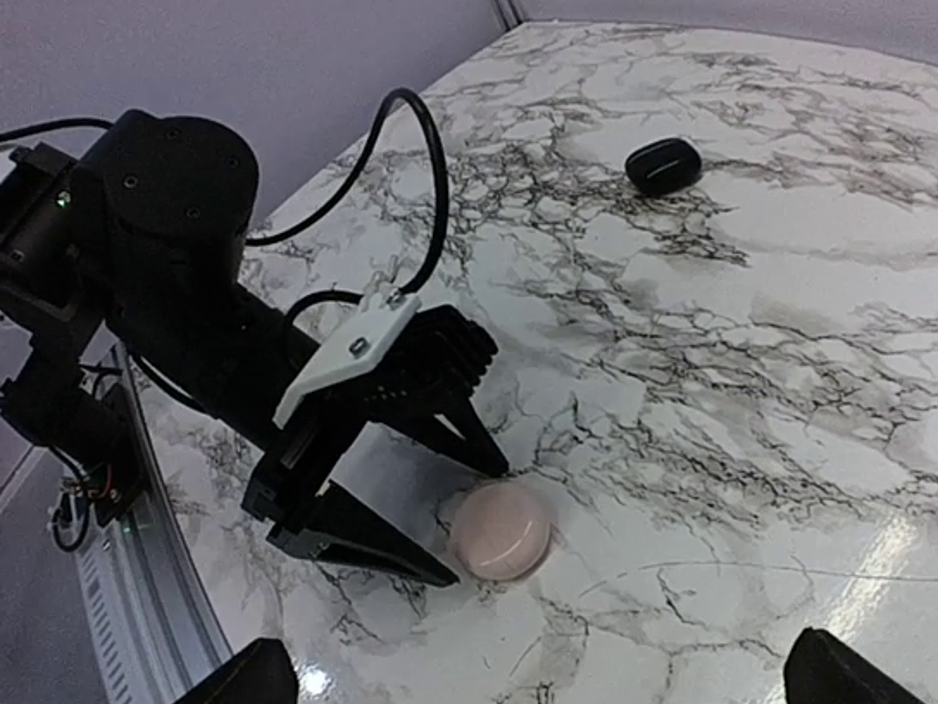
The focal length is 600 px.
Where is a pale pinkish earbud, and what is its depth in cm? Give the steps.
Location: (504, 527)
Edges: (501, 484), (501, 578)
Span in the image = 578 - 484 = 94 px
Physical span ≈ 4.7 cm
Distance = focal length * physical span / span in the image = 600 * 4.7 / 94 = 30.0 cm
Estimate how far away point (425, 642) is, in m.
0.269
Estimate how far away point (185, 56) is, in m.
0.548
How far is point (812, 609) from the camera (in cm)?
21.6
